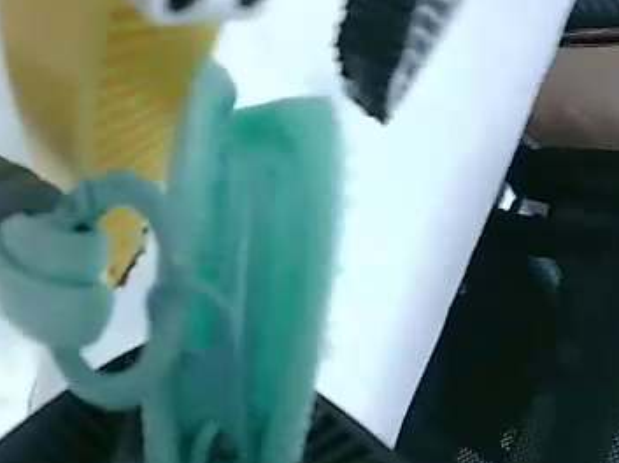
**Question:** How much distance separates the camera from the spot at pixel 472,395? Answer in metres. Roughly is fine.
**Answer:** 0.65 m

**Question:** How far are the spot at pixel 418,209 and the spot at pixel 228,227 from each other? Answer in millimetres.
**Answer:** 411 mm

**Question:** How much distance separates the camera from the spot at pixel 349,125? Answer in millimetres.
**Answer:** 432 mm

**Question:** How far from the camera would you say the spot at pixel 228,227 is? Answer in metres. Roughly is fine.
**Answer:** 0.11 m

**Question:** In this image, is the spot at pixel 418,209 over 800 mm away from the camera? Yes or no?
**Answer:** no

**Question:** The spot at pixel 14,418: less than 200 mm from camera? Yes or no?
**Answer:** no

